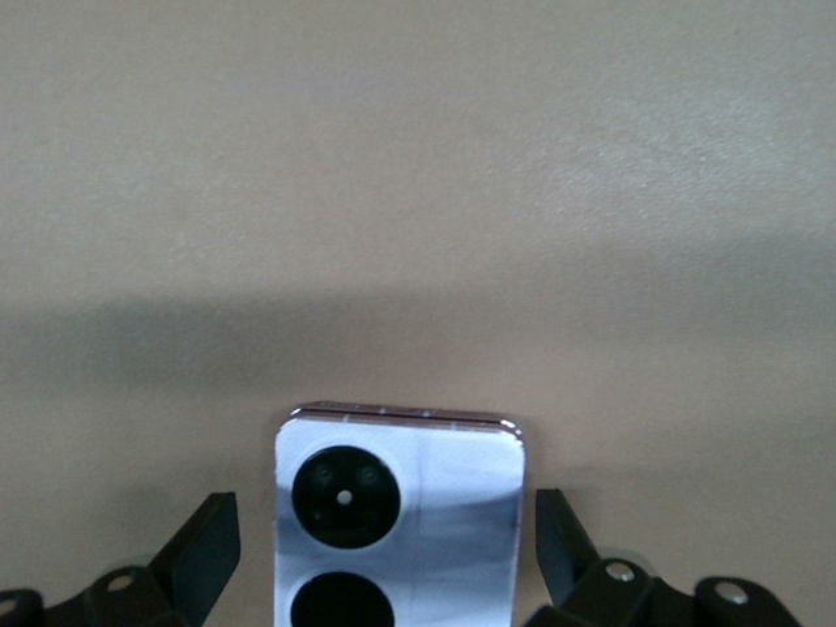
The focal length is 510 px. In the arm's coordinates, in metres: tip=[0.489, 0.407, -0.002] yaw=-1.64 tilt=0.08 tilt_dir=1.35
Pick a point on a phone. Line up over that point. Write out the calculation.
Phone: pixel (399, 502)
Spot straight below the gripper: (387, 499)
Error right in the picture ≈ 0.006 m
Error up in the picture ≈ 0.009 m
Picture right, in the arm's axes = (cos(yaw), sin(yaw)) = (cos(-1.64), sin(-1.64)) = (-0.069, -0.998)
Picture up, in the arm's axes = (-sin(yaw), cos(yaw)) = (0.998, -0.069)
Move = error right × picture right + error up × picture up = 0.006 × (-0.069, -0.998) + 0.009 × (0.998, -0.069) = (0.009, -0.007) m
New position = tip + move = (0.489, 0.407) + (0.009, -0.007) = (0.498, 0.400) m
Distance to move = √(0.009² + (-0.007)²) = 0.011 m
Already lined up (within 0.02 m)? 0.011 < 0.02, so yes
